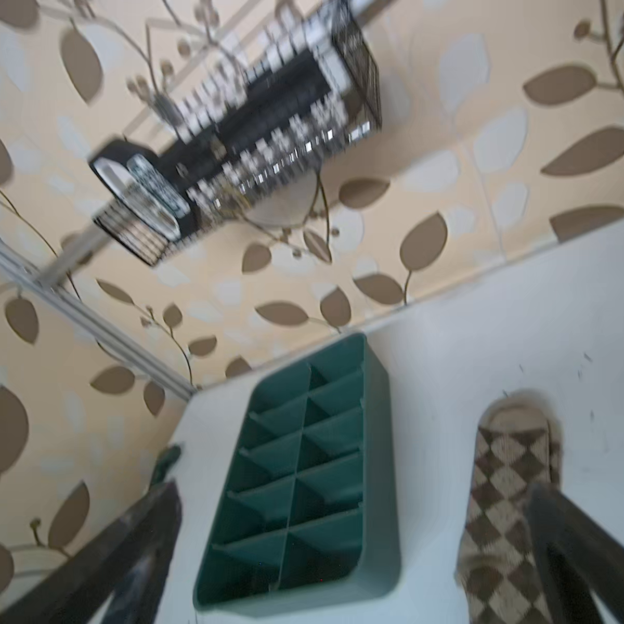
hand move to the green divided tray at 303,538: 5 centimeters to the left, 32 centimeters down, 18 centimeters forward.
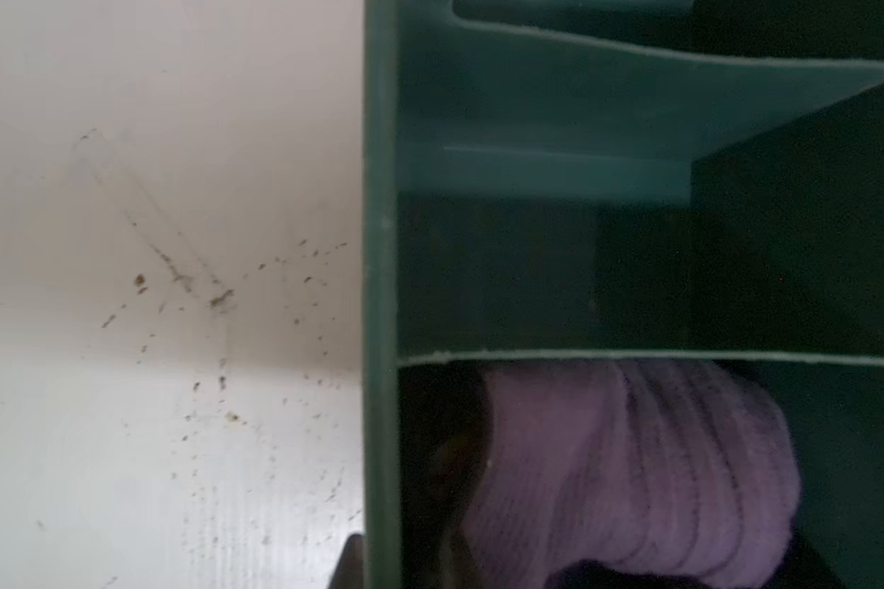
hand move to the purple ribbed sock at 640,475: 5 centimeters to the right, 1 centimeter up, 1 centimeter forward.
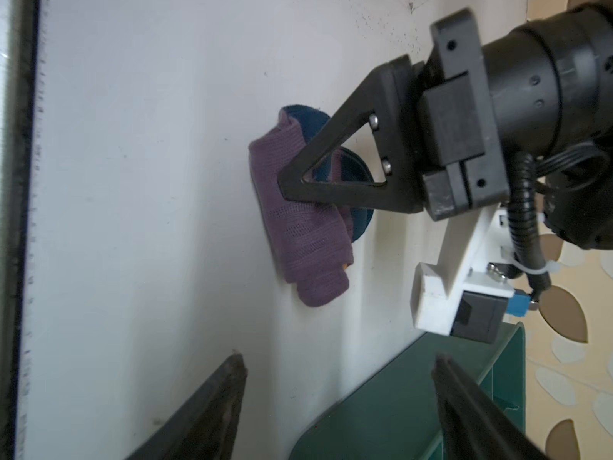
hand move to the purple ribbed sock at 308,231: 2 centimeters to the left, 1 centimeter up, 8 centimeters forward.
